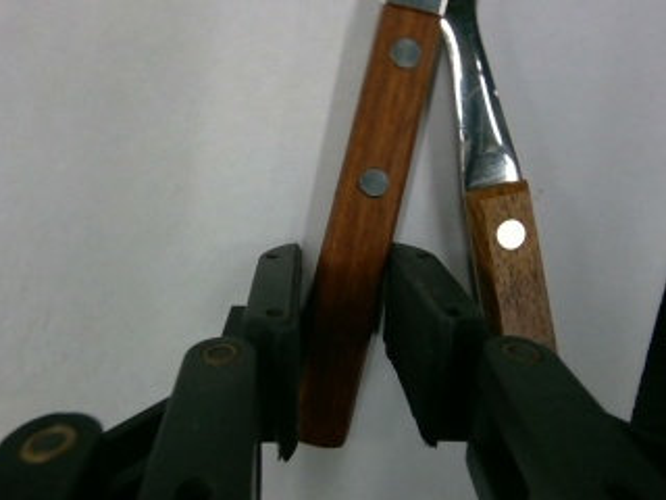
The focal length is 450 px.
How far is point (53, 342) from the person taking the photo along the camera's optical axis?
0.108 metres

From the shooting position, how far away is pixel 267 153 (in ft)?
0.351

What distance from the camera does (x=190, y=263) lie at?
0.108 meters

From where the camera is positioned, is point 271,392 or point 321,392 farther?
point 321,392

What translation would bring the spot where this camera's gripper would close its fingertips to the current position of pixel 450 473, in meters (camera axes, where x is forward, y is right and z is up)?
(0.001, 0.026, -0.049)

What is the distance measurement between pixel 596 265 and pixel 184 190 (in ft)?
0.331

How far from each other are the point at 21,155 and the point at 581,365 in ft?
0.479

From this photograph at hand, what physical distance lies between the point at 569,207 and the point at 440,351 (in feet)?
0.206

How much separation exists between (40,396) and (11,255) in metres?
0.036

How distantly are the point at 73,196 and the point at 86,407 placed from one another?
5.3cm

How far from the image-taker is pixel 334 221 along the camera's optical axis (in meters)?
0.090

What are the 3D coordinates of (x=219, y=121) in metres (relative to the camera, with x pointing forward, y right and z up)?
(0.106, -0.027, 0.030)

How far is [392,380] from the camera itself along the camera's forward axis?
11.2 cm

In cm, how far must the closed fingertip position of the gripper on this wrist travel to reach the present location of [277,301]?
4.1

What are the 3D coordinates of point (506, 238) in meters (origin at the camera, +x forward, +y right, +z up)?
(0.101, 0.038, 0.002)

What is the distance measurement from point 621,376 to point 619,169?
0.050 metres

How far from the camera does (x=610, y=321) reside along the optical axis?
11.3cm

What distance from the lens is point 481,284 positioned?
0.105 metres

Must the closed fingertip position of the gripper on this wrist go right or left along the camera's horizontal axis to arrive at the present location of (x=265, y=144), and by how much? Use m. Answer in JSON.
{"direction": "left", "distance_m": 0.019}

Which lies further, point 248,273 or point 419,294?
point 248,273

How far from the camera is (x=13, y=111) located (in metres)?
0.104

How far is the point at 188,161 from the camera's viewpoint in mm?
106

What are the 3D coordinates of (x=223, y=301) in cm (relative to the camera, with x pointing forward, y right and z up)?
(10.9, -2.7, -1.2)

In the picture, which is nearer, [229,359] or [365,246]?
[229,359]

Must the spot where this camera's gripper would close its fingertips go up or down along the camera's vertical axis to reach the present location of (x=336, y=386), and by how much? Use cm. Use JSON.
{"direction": "down", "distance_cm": 2.0}
